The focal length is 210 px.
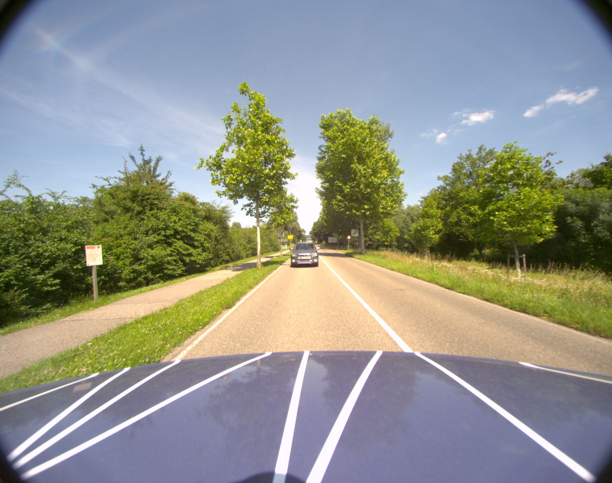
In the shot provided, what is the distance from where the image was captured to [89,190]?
10945mm

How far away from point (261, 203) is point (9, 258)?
29.0 feet

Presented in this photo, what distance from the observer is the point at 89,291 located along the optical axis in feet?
24.0

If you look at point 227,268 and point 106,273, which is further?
point 227,268

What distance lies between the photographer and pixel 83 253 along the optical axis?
745 cm

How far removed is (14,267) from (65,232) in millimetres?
2079

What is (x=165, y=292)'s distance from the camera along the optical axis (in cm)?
847

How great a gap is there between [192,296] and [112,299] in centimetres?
332

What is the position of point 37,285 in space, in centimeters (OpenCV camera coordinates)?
(-718, 109, 573)

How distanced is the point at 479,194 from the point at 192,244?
1708 cm

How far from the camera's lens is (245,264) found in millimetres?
19206

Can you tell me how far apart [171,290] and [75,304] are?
267 cm

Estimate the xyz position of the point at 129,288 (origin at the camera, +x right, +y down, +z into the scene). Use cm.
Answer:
(-723, 181, 876)

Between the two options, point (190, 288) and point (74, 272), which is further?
point (190, 288)

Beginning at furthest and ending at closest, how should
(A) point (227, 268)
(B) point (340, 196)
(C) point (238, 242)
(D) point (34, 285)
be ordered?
(C) point (238, 242)
(B) point (340, 196)
(A) point (227, 268)
(D) point (34, 285)

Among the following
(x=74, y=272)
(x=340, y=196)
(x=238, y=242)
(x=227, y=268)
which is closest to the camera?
(x=74, y=272)

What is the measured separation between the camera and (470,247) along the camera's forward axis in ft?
99.3

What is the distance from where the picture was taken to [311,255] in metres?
14.0

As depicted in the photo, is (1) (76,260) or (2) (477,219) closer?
(1) (76,260)

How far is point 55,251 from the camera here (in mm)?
6244

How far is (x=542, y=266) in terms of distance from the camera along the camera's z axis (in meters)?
19.8

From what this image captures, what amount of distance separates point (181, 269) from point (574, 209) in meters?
27.0

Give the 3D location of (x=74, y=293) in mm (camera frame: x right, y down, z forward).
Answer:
(-7525, 1591, 6964)
